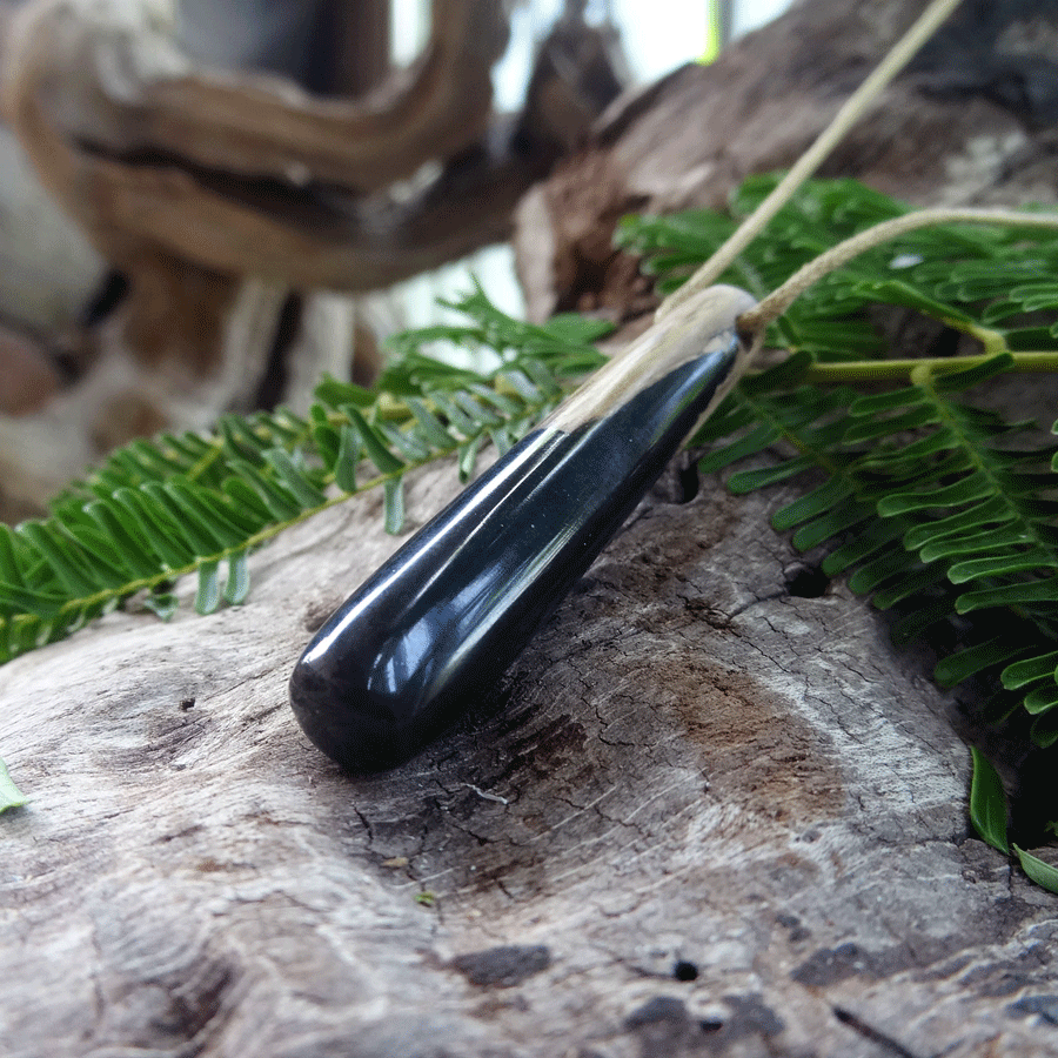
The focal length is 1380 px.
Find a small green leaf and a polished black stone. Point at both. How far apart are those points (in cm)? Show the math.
Small green leaf: at (939, 495), depth ≈ 12.0 cm
Polished black stone: at (484, 575), depth ≈ 10.8 cm
Offset in the image plane ≈ 4.0 cm
Depth offset = 12.0 - 10.8 = 1.2 cm
Straight-line distance = sqrt(offset in the image plane^2 + depth offset^2) = sqrt(4.0^2 + 1.2^2) = 4.2 cm
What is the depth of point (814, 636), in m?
0.120
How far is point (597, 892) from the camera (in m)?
0.098
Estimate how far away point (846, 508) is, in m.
0.128
